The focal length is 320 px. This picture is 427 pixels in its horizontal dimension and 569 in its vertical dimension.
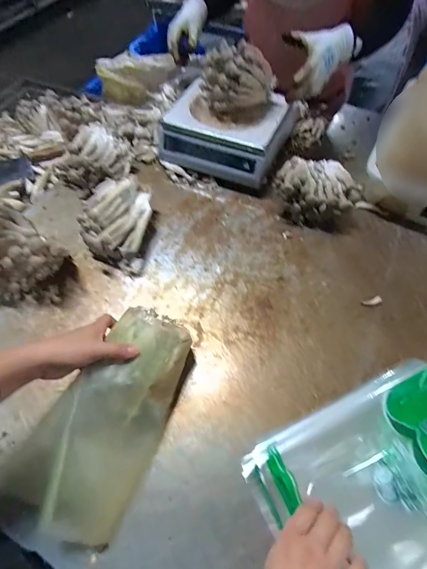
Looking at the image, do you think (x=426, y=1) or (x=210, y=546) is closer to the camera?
(x=210, y=546)

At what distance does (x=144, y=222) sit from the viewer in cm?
65.4

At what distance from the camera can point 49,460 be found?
40.0 cm

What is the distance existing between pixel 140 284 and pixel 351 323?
1.324ft

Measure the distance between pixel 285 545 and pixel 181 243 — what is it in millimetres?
524

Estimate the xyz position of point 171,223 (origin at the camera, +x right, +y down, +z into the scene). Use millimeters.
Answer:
(-94, -139, 720)

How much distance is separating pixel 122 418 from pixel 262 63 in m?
0.717

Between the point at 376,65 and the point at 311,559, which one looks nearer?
the point at 311,559

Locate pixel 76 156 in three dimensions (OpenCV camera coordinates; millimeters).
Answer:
(-302, -282, 699)

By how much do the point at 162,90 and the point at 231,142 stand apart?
435 mm

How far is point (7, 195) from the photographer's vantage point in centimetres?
80.4

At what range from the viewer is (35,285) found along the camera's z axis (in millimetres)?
603

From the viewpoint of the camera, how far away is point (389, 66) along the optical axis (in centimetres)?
122.5

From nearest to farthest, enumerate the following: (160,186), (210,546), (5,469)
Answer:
1. (210,546)
2. (5,469)
3. (160,186)

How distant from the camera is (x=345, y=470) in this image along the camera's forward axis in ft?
1.363

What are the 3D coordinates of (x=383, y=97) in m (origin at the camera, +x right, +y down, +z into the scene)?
(0.704, -0.773, 1.312)

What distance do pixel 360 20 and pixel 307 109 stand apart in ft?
0.710

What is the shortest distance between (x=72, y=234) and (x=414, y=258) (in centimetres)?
71.0

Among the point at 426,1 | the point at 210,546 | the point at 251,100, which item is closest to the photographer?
the point at 210,546

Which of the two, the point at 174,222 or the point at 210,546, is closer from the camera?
the point at 210,546

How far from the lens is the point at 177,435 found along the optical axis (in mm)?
474

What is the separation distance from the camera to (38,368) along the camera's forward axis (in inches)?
15.40

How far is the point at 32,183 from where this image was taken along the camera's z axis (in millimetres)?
835
